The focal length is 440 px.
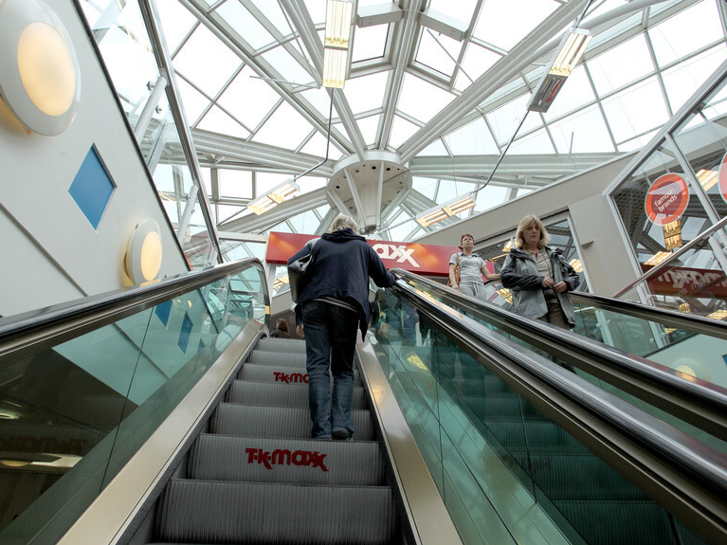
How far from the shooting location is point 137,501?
5.86 ft

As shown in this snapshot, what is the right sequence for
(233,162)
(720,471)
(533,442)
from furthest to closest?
(233,162)
(533,442)
(720,471)

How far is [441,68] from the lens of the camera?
13.7 metres

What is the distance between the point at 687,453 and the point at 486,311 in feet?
5.15

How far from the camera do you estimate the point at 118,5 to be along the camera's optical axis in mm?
3690

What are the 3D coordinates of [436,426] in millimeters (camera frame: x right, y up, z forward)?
(371, -786, 2259)

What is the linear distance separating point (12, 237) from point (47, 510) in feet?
5.94

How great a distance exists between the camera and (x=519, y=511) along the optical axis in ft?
4.67

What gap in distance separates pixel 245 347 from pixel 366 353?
1240 mm

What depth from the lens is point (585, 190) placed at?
10.6m

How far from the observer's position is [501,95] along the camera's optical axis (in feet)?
48.4

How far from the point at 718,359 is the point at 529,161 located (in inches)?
430

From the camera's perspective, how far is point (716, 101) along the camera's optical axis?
18.7 ft

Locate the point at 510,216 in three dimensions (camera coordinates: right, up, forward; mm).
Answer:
(3938, 1503, 11884)

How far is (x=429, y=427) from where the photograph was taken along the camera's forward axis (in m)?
2.34

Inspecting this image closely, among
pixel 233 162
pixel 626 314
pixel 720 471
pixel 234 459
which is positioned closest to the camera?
pixel 720 471

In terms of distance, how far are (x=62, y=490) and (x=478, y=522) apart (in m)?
1.45

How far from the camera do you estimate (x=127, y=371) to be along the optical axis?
207cm

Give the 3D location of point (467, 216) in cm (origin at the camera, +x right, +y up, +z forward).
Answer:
(308, 166, 1311)

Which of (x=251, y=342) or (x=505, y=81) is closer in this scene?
(x=251, y=342)

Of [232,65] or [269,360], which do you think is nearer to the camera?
[269,360]

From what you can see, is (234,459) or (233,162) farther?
(233,162)

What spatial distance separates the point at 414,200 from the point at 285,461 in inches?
670
